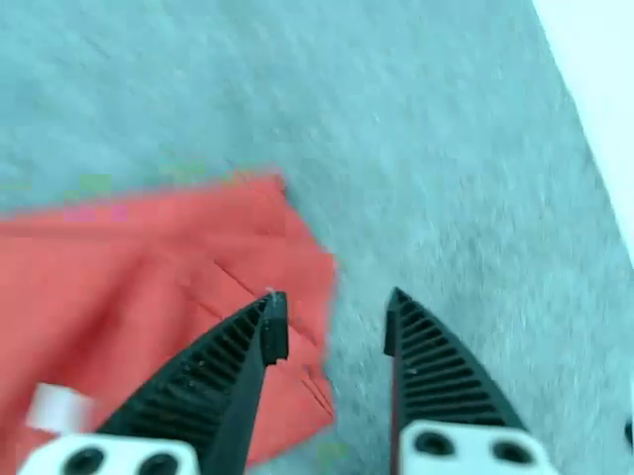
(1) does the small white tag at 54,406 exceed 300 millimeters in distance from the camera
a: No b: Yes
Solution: a: No
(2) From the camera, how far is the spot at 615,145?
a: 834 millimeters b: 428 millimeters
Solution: b: 428 millimeters
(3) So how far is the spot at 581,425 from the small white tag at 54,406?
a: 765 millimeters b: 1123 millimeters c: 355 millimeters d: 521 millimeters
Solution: c: 355 millimeters
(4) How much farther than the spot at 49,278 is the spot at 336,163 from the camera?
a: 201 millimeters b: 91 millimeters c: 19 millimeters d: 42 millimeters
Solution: b: 91 millimeters
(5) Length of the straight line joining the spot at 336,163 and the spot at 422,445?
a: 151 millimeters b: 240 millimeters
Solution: b: 240 millimeters
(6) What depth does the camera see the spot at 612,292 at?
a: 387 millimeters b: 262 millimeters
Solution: a: 387 millimeters
